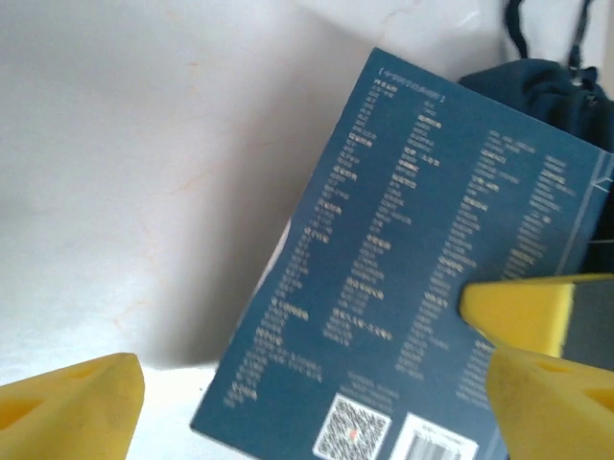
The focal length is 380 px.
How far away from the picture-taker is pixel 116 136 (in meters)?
0.153

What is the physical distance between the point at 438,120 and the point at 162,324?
15.6cm

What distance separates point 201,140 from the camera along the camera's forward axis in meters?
0.177

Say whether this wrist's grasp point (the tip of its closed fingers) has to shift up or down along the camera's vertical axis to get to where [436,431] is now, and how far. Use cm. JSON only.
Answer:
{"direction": "down", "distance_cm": 4.9}

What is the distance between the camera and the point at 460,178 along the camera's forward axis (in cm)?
16.9

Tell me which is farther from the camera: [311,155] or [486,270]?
[311,155]

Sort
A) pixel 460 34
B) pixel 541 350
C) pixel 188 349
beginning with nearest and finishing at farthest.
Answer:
pixel 541 350 → pixel 188 349 → pixel 460 34

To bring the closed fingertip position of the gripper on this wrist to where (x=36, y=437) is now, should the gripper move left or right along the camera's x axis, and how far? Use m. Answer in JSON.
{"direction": "left", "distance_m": 0.045}

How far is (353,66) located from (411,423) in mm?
202

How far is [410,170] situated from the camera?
0.168 meters

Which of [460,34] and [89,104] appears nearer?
[89,104]

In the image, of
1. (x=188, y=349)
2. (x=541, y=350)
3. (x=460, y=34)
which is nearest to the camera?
(x=541, y=350)

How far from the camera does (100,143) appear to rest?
149mm

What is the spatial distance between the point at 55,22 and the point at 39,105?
3.1cm

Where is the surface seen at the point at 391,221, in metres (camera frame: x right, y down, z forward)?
(0.036, -0.003, 0.164)

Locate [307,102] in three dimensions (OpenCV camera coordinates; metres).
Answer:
(0.000, -0.072, 0.217)

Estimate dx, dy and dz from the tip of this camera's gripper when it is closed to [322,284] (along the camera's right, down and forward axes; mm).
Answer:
(5, -11, 65)

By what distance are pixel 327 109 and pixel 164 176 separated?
4.25 inches

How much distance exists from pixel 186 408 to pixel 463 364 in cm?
13.0

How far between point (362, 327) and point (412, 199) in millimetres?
59

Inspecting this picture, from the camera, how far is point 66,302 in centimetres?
14.5

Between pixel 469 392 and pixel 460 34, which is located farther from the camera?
pixel 460 34

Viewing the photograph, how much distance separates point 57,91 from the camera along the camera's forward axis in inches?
5.45

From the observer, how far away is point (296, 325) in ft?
0.510

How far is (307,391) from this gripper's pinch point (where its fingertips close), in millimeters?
67

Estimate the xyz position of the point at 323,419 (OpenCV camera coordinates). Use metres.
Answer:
(0.006, 0.077, 0.151)

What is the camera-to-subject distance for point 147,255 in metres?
0.164
